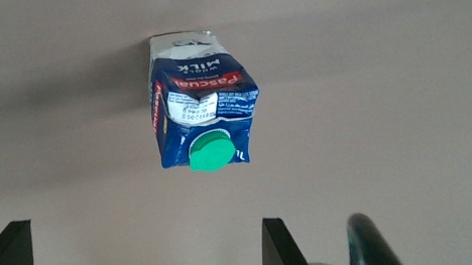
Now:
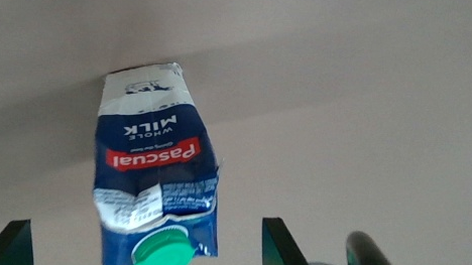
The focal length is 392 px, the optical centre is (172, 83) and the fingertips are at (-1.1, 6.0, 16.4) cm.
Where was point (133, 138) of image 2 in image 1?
[186, 72]
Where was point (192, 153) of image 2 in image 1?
[235, 80]
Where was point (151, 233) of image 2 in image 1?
[206, 131]
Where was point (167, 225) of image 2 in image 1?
[218, 126]
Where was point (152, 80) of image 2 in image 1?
[194, 39]
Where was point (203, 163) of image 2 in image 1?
[246, 83]
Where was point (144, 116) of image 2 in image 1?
[192, 60]
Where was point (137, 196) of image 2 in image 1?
[199, 100]
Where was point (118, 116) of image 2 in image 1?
[171, 59]
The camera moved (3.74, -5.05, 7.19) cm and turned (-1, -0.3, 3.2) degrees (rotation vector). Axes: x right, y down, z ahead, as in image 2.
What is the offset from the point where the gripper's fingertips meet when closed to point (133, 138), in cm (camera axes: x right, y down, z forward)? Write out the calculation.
In image 1: (186, 72)
Lens distortion: small
Without the rotation = (186, 72) rotated by (1, 0.3, -3.2) degrees = (187, 64)
Disparity in y = 64 - 138 = -74 px
Pixels from centre = 64 - 83 = -19 px
Depth = (focal length * move down - pixels from centre * move ahead) / disparity = (392 * (-5.05) - (-19) * 7.19) / (-74) = (-1979.6 - (-136.61)) / (-74) = -1842.99 / (-74) = 24.9 cm
Right of the camera = (x - centre x) * depth / focal length = (133 - 172) * 24.9 / 392 = -2.5 cm
Down from the camera = (y - centre y) * depth / focal length = (138 - 83) * 24.9 / 392 = 3.5 cm
From the fingertips = (right, down, depth) - fingertips = (-2.5, 3.5, 24.9) - (-1.1, 6.0, 16.4) = (-1.4, -2.5, 8.5) cm
Between the fingers? no
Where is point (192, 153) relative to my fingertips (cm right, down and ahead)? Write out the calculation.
In image 1: (235, 80)
Lens distortion: small
Without the rotation = (235, 80) rotated by (1, 0.3, -3.2) degrees = (237, 70)
Disparity in y = 70 - 153 = -83 px
Pixels from centre = 70 - 83 = -13 px
Depth = (focal length * move down - pixels from centre * move ahead) / disparity = (392 * (-5.05) - (-13) * 7.19) / (-83) = (-1979.6 - (-93.47)) / (-83) = -1886.13 / (-83) = 22.7 cm
Right of the camera = (x - centre x) * depth / focal length = (192 - 172) * 22.7 / 392 = 1.2 cm
Down from the camera = (y - centre y) * depth / focal length = (153 - 83) * 22.7 / 392 = 4.1 cm
From the fingertips = (right, down, depth) - fingertips = (1.2, 4.1, 22.7) - (-1.1, 6.0, 16.4) = (2.3, -1.9, 6.3) cm
Between the fingers? no
